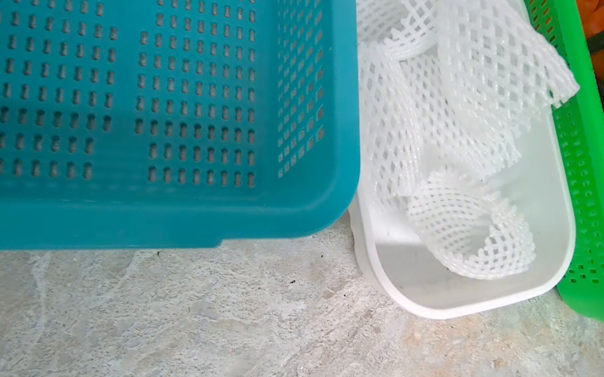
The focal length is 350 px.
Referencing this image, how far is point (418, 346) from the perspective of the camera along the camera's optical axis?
0.250m

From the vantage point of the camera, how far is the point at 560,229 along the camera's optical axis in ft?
0.725

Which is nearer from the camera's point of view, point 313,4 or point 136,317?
point 313,4

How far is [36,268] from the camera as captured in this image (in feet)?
0.767

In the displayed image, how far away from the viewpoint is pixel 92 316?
0.231 m

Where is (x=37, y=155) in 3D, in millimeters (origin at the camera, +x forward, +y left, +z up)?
(249, 155, 17)

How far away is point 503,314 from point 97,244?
11.11 inches

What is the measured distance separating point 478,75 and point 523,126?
7.1 cm

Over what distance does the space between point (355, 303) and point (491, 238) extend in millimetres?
106

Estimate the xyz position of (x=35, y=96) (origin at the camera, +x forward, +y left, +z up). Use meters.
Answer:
(0.257, 0.159, 0.051)

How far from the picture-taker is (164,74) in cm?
27.1

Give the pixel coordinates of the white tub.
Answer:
(450,303)

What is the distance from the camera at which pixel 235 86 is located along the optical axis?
0.906ft

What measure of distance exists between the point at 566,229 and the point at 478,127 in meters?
0.093

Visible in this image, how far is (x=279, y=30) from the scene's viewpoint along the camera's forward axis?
276mm

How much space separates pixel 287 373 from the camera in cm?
23.6

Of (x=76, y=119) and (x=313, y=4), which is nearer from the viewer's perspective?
(x=313, y=4)

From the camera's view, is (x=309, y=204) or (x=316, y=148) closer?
(x=309, y=204)
